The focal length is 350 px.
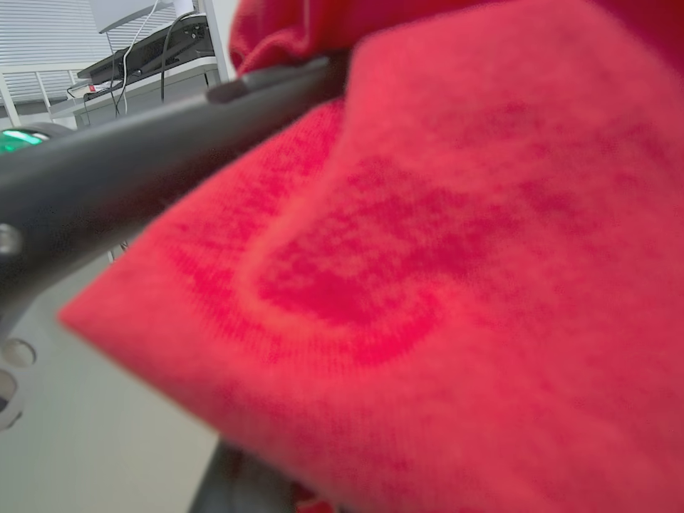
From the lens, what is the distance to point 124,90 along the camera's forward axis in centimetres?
107.6

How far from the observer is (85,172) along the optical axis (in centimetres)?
4.9

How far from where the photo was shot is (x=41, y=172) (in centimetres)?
4.7

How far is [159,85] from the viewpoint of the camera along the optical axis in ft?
3.237

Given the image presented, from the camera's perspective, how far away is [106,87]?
45.63 inches
